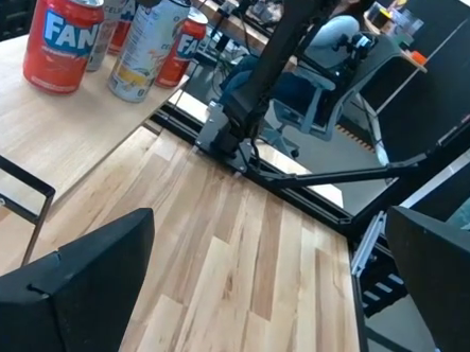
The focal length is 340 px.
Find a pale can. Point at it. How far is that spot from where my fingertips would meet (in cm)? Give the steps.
Where the fingertips would meet: at (273, 224), depth ≈ 11.0 cm
Pale can: at (158, 21), depth ≈ 40.8 cm
Forward = object depth - fingertip depth = 40.8 - 11.0 = 29.8 cm
Right of the fingertips ≈ -11.0 cm
Down from the fingertips ≈ -18.9 cm
Total distance = √(forward² + right² + down²) = √(29.8² + (-11.0)² + (-18.9)²) = 37.0 cm
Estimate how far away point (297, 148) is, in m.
2.978
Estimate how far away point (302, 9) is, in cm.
53.6
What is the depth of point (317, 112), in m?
2.667
